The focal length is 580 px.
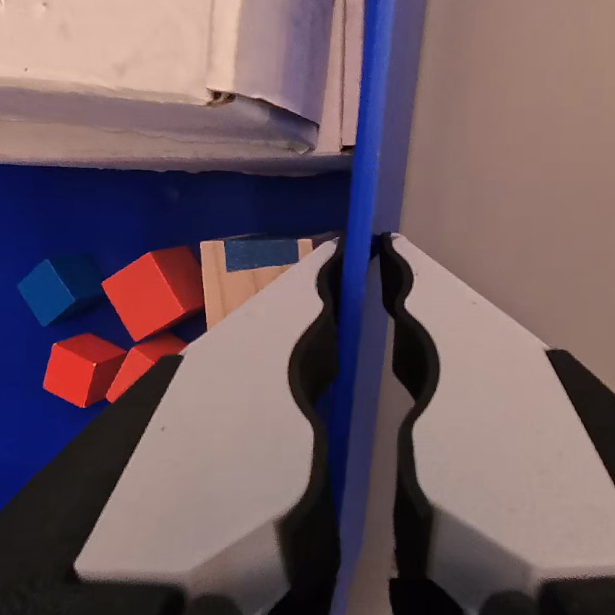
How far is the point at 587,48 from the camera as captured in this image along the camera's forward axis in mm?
178

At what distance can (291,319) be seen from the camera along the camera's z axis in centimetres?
10.4

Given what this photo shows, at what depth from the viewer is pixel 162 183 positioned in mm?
236

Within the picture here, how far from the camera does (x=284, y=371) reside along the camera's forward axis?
0.09 meters

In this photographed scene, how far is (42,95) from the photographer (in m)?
0.12

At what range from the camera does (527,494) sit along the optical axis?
0.230ft

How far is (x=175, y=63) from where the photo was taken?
0.11m
